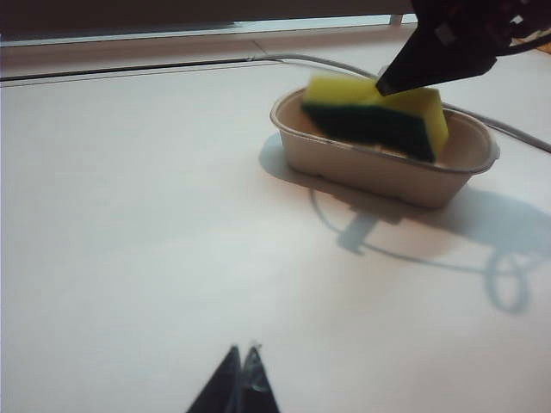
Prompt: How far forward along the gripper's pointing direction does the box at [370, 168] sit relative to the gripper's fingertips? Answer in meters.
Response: 0.227 meters along the approach axis.

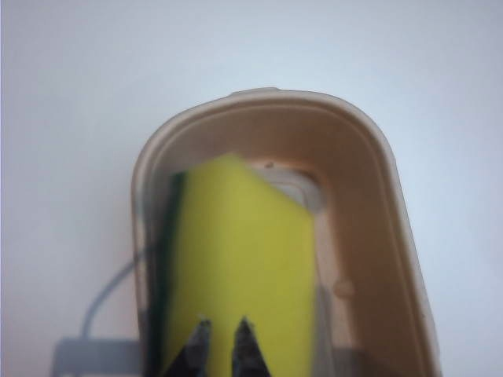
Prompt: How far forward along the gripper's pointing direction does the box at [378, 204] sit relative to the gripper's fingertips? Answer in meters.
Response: 0.073 meters along the approach axis.

